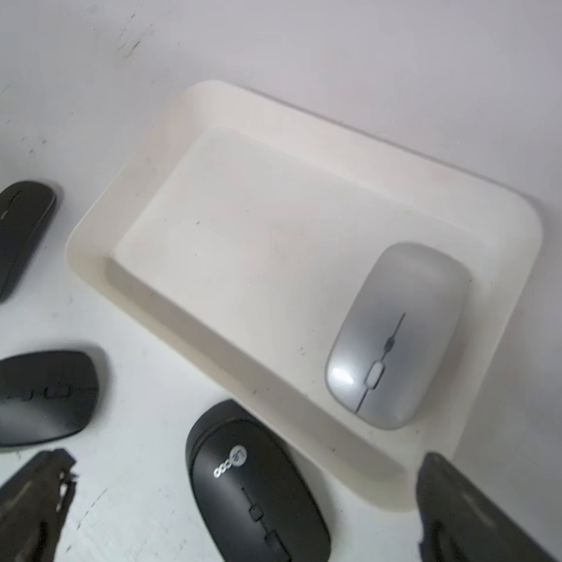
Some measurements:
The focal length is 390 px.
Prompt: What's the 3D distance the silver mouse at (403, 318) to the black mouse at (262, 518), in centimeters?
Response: 13.4

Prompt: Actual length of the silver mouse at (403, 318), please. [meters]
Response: 0.116

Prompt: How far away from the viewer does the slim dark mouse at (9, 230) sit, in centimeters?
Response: 33.6

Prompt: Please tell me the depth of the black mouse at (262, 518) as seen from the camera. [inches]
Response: 8.3

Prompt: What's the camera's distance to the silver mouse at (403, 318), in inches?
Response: 9.6

